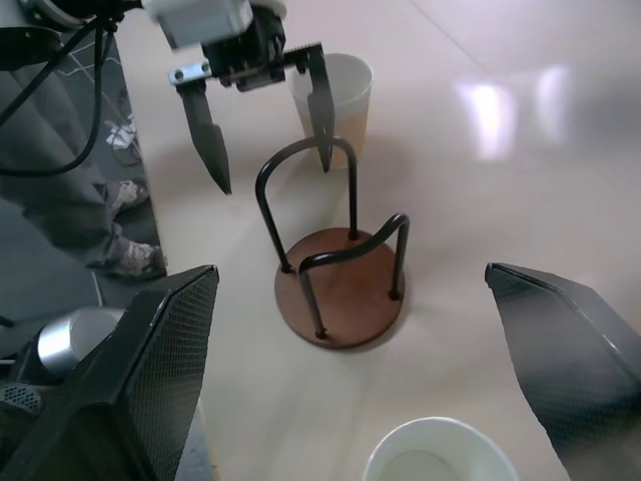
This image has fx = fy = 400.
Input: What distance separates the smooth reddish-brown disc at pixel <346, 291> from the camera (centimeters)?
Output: 32
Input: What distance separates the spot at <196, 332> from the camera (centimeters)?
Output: 9
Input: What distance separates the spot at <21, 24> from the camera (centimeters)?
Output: 27
